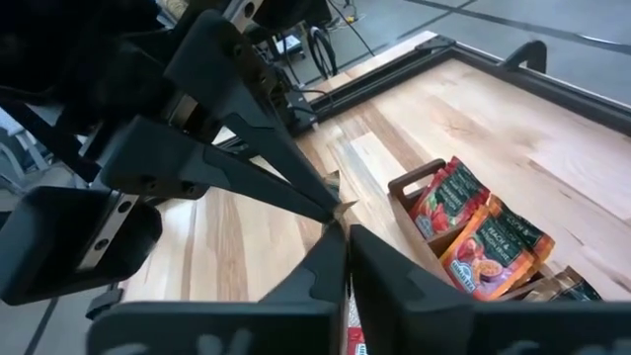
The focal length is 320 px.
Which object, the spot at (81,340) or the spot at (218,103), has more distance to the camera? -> the spot at (81,340)
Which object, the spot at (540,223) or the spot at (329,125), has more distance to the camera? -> the spot at (329,125)
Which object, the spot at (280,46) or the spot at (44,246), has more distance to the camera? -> the spot at (280,46)
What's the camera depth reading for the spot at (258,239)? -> approx. 47.3 cm
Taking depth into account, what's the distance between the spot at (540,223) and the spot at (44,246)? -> approx. 39.8 cm
